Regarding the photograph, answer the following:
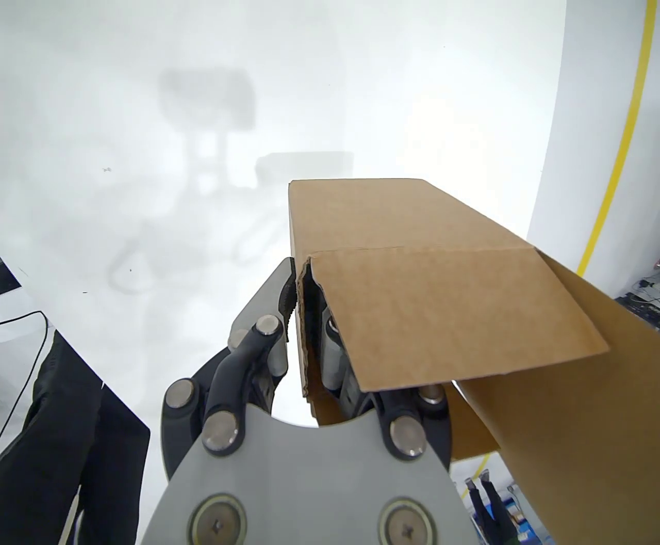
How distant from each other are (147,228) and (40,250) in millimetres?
98

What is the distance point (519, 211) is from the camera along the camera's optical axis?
32.3 centimetres

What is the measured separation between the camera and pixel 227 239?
0.253 meters

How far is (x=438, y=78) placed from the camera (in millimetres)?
226

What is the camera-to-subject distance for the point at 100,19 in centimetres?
15.5

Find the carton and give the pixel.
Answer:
(413, 222)

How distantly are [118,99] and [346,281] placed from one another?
0.232 metres

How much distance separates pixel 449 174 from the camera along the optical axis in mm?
276

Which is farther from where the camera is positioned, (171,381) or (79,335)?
(171,381)

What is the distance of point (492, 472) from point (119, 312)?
209.43 inches

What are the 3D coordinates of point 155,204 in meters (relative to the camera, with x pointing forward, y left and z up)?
(0.222, 0.147, 0.055)

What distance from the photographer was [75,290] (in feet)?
0.788

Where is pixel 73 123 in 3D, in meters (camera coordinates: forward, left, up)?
(0.180, 0.190, 0.111)

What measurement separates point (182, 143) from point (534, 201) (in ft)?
1.403

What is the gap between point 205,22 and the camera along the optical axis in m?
0.172

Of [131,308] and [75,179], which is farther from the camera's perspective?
[131,308]

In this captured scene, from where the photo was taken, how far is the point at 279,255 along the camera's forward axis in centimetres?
27.5

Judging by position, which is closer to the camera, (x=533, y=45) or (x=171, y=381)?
(x=533, y=45)
